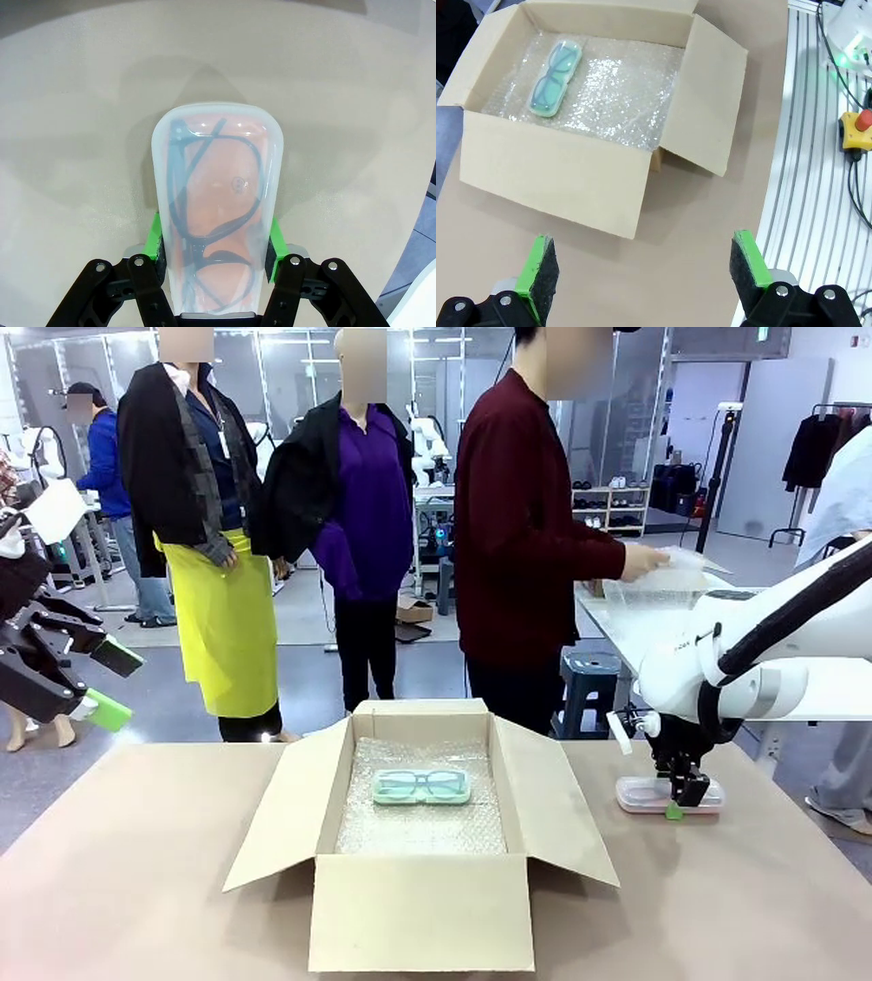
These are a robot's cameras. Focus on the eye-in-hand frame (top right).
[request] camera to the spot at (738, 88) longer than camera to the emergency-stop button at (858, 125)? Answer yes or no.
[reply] no
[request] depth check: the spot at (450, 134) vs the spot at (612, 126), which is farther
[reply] I'd go with the spot at (450, 134).
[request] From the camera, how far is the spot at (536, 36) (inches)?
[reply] It's roughly 25 in from the lens.
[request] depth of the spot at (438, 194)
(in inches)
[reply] Maybe 58 in.
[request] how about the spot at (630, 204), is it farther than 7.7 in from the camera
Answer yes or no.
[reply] yes
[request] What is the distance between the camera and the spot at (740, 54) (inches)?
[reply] Roughly 20 in from the viewpoint.
